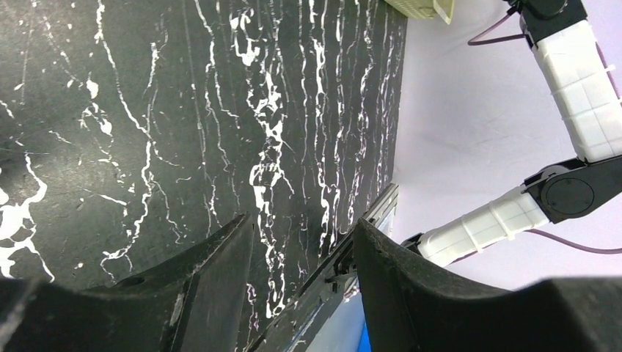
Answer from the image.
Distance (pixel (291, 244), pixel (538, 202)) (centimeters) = 36.1
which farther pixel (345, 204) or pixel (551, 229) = pixel (551, 229)
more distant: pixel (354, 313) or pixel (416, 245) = pixel (354, 313)
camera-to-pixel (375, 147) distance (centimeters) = 64.1
